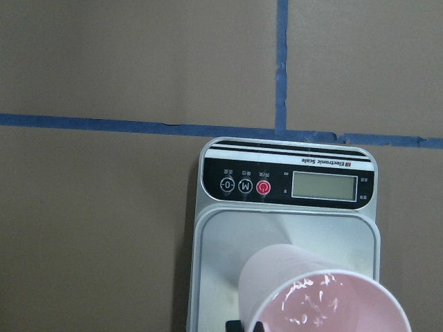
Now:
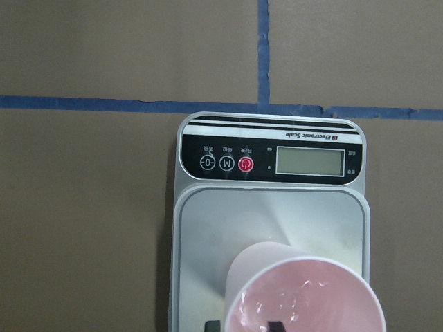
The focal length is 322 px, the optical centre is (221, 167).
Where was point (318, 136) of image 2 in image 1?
[332, 163]
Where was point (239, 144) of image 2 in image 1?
[257, 168]
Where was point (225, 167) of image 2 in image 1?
[244, 189]
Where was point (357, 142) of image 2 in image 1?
[369, 169]
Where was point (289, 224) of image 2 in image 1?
[304, 246]
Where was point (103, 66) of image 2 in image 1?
[131, 90]
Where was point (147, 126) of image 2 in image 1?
[170, 148]
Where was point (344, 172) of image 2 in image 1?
[356, 197]
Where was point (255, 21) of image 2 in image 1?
[274, 51]
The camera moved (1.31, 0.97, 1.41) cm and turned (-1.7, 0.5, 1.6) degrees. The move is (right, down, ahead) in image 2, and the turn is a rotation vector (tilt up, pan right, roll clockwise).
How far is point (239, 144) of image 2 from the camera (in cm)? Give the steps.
Match in image 1: (257, 168)
Lens distortion: small
With the camera's turn undone = (257, 168) rotated by (1.7, -0.5, -1.6) degrees = (254, 157)
Parallax in x = 254 - 239 = 15 px
Pixels from centre = 254 - 221 = 33 px
Depth = (focal length × move right - pixels from centre × move ahead) / parallax = (322 × 1.31 - 33 × 1.41) / 15 = (421.82 - 46.53) / 15 = 375.29 / 15 = 25.0 cm
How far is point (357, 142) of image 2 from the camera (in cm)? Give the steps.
Match in image 1: (369, 169)
Lens distortion: small
With the camera's turn undone = (369, 169) rotated by (1.7, -0.5, -1.6) degrees = (366, 155)
Parallax in y = 155 - 142 = 13 px
Pixels from centre = 155 - 167 = -12 px
Depth = (focal length × move down - pixels from centre × move ahead) / parallax = (322 × 0.97 - (-12) × 1.41) / 13 = (312.34 - (-16.92)) / 13 = 329.26 / 13 = 25.3 cm
